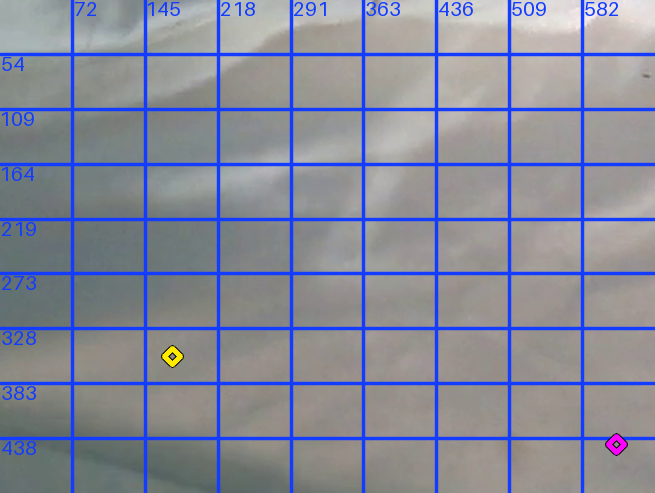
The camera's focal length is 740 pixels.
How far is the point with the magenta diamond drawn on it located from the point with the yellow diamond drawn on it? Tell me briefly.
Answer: Roughly 11.2 cm.
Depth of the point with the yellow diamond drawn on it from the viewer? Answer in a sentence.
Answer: The depth is 16.7 cm.
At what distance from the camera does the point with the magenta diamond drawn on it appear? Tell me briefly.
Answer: Close to 18.4 cm.
